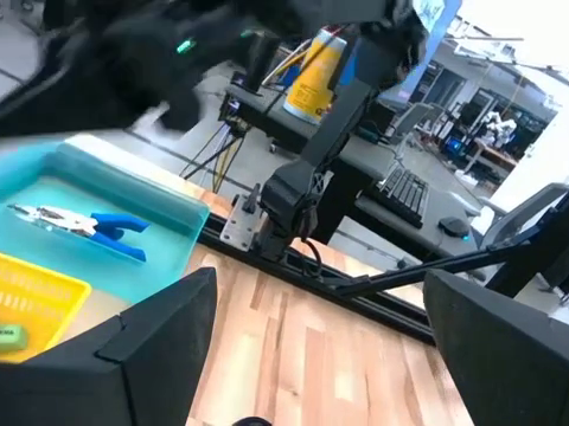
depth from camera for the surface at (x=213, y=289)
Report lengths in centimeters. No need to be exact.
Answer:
Roughly 10 centimeters from the viewpoint.
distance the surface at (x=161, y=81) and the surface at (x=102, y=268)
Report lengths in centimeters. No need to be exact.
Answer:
About 29 centimeters apart.
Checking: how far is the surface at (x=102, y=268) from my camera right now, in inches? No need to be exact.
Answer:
The camera is 17 inches from the surface at (x=102, y=268).
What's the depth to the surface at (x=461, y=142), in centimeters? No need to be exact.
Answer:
438 centimeters or so.
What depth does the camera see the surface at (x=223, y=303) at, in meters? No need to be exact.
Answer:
It's 0.52 meters away.
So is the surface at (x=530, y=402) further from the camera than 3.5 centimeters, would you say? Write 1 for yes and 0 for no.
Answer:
1
